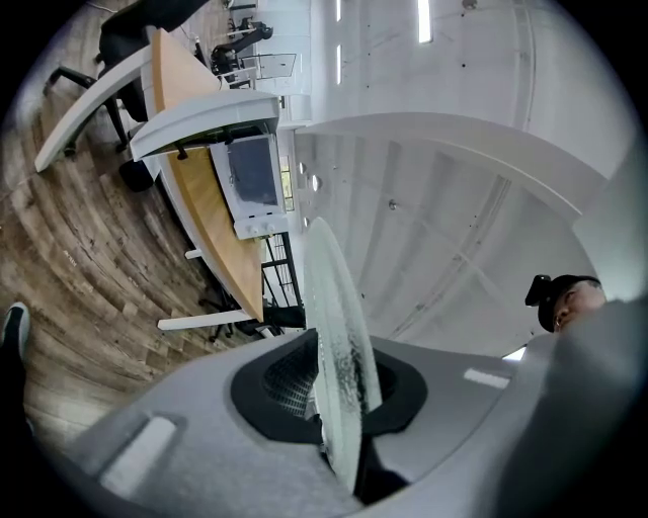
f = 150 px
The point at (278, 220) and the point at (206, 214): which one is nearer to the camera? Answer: point at (206, 214)
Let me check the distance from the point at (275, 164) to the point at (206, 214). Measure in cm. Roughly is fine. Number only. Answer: 29
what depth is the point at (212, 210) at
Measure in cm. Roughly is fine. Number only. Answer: 42
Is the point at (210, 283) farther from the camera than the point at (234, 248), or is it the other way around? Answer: point at (210, 283)
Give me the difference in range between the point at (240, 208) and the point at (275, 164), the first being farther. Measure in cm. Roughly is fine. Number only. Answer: 9
